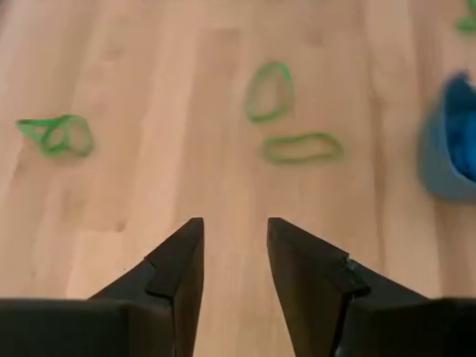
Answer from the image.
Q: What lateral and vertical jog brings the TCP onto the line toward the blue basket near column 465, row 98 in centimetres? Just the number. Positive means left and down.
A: [-21.6, -2.9]
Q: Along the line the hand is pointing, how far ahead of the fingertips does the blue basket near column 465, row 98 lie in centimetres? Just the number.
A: 19.1
